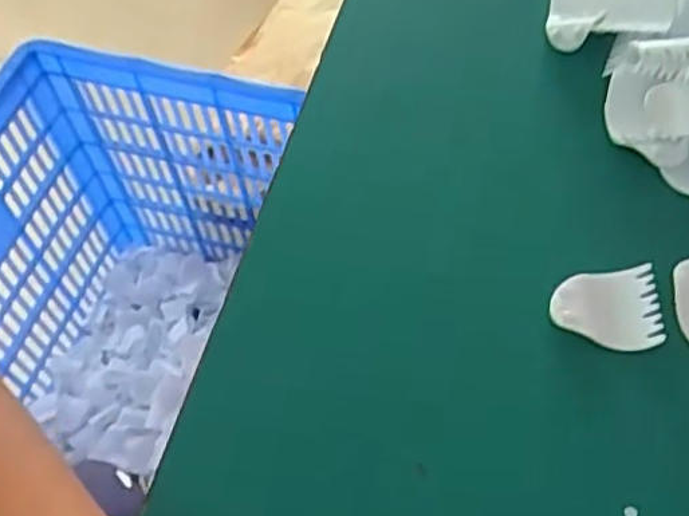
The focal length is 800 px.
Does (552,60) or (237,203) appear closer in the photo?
(552,60)

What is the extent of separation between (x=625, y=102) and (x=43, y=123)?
0.760 meters

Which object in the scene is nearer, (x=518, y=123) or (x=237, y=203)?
(x=518, y=123)

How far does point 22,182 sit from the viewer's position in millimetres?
987

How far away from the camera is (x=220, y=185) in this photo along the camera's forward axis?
1.080 meters

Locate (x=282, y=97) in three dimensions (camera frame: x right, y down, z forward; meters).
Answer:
(-0.067, -0.176, 0.898)

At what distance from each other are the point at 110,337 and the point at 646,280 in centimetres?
92.1

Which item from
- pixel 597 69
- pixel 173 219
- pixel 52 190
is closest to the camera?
pixel 597 69

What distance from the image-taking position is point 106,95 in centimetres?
97.0

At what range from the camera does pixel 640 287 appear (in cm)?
35.3

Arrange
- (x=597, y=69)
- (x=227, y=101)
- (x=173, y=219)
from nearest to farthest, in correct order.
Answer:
(x=597, y=69)
(x=227, y=101)
(x=173, y=219)

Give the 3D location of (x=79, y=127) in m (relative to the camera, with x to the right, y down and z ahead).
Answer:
(-0.323, -0.159, 1.035)

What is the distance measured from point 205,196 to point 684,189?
0.799 meters

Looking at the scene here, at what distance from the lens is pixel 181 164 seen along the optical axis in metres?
1.057

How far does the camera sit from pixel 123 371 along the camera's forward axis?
42.79 inches

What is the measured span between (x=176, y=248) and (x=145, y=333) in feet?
0.475

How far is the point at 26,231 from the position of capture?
101.2cm

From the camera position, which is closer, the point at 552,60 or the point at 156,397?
the point at 552,60

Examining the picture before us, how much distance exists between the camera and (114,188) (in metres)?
1.140

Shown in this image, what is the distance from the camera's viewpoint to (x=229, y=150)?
1013 mm

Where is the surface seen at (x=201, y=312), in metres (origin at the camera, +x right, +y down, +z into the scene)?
(-0.197, 0.077, 1.147)

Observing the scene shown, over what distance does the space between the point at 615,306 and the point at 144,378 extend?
820 mm

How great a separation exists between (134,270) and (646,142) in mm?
929
